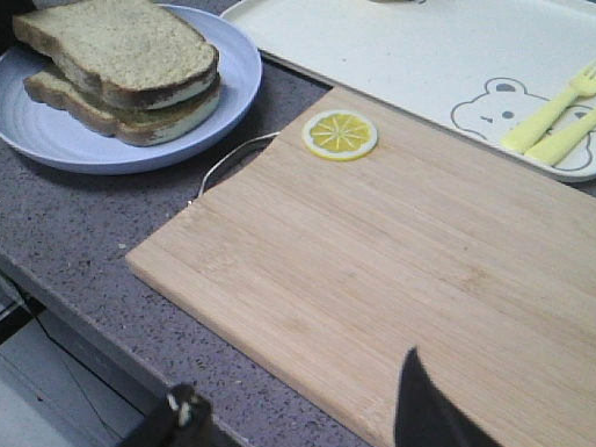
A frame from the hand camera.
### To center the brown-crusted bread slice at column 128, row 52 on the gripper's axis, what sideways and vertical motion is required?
The gripper should go 12.9 cm left and 6.9 cm up.

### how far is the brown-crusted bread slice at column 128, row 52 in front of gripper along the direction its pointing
37.1 cm along the approach axis.

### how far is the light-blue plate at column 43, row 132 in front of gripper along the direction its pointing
37.4 cm along the approach axis.

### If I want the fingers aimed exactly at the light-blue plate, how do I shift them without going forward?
Approximately 20.4 cm left and 0.8 cm up.

